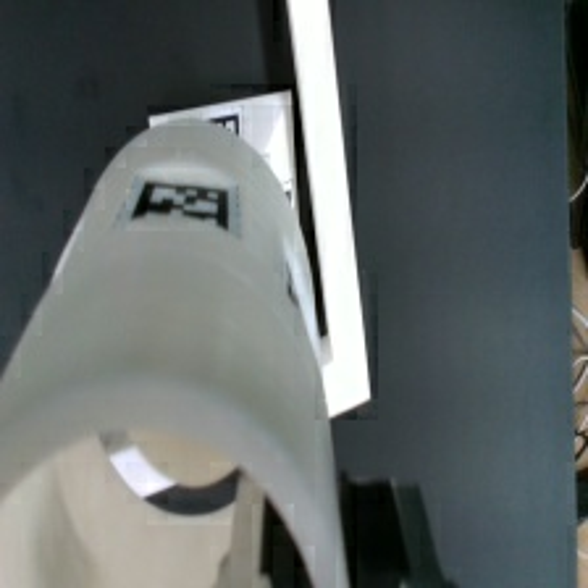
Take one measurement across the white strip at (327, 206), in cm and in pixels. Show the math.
Real size ≈ 2.0 cm
Edge pixels: (312, 208), (346, 205)
Size in the image = √((346 - 312)² + (208 - 205)²) = 34 px
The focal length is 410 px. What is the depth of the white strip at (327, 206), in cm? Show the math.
Distance from the camera = focal length × real size / size in the image = 410 × 2.0 / 34 = 24.1 cm
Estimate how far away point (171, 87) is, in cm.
25.4
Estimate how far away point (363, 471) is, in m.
0.300
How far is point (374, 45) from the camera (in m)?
0.259
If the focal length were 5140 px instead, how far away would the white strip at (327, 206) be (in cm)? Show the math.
Distance from the camera = focal length × real size / size in the image = 5140 × 2.0 / 34 = 302.4 cm
